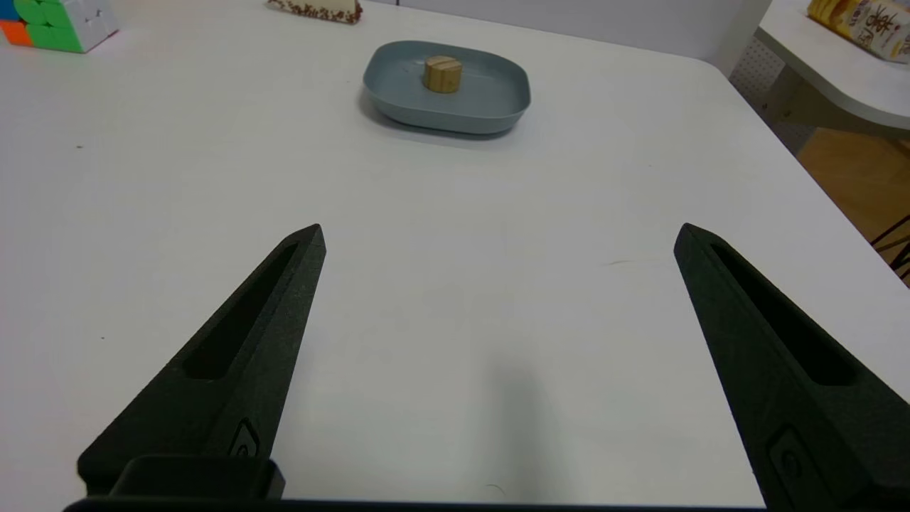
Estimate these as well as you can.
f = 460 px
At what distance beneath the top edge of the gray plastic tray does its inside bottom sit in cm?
2.0
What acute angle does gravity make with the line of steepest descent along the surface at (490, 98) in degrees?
87
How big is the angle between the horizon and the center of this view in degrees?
44
